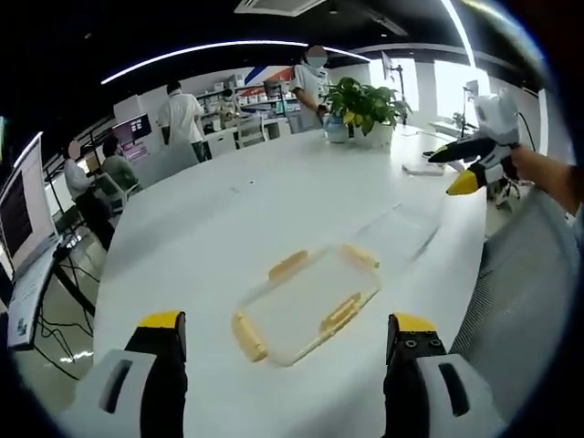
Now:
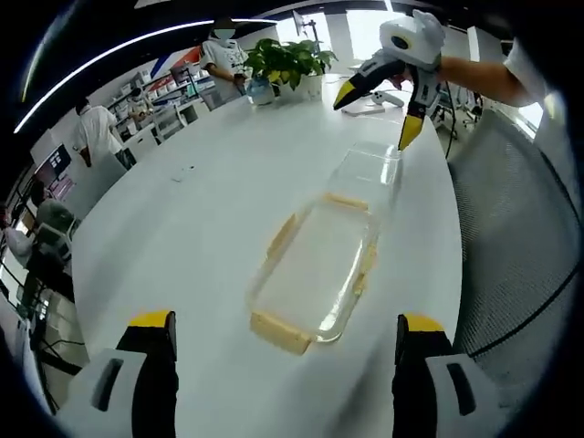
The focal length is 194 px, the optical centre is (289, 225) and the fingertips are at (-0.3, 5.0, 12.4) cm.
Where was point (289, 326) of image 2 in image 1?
[256, 336]
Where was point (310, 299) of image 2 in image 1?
[285, 323]
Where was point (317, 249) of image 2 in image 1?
[313, 287]
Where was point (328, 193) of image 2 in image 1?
[346, 245]
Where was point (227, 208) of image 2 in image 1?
[263, 228]
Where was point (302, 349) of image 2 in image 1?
[255, 358]
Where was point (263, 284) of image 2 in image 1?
[257, 297]
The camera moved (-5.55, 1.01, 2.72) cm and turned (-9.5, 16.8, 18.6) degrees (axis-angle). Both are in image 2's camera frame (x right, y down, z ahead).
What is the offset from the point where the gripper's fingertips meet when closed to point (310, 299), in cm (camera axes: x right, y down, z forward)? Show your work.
In image 1: (285, 323)
Lens distortion: small
Corrected for the turn = (285, 323) rotated by (9.5, -16.8, -18.6) degrees = (255, 293)
Parallax in x = 255 − 310 = -55 px
Pixels from centre = 255 − 289 = -34 px
Depth = (focal length × move right − pixels from centre × move ahead) ÷ parallax = (194 × (-5.55) − (-34) × 2.72) ÷ (-55) = (-1076.7 − (-92.48)) ÷ (-55) = -984.22 ÷ (-55) = 17.9 cm
Right of the camera ≈ 2.1 cm
Down from the camera ≈ 7.3 cm
From the fingertips = (right, down, depth) − fingertips = (2.1, 7.3, 17.9) − (-0.3, 5.0, 12.4) = (2.4, 2.3, 5.5) cm
Would closing now pinch that exact spot? no
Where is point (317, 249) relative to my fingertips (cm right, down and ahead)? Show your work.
In image 1: (313, 287)
Lens distortion: small
Corrected for the turn = (313, 287) rotated by (9.5, -16.8, -18.6) degrees = (270, 252)
Parallax in x = 270 − 317 = -47 px
Pixels from centre = 270 − 289 = -19 px
Depth = (focal length × move right − pixels from centre × move ahead) ÷ parallax = (194 × (-5.55) − (-19) × 2.72) ÷ (-47) = (-1076.7 − (-51.68)) ÷ (-47) = -1025.02 ÷ (-47) = 21.8 cm
Right of the camera = (x − centre x) × depth ÷ focal length = (317 − 289) × 21.8 ÷ 194 = 3.1 cm
Down from the camera = (y − centre y) × depth ÷ focal length = (249 − 225) × 21.8 ÷ 194 = 2.7 cm
From the fingertips = (right, down, depth) − fingertips = (3.1, 2.7, 21.8) − (-0.3, 5.0, 12.4) = (3.4, -2.3, 9.4) cm
Would closing now pinch that exact spot? no
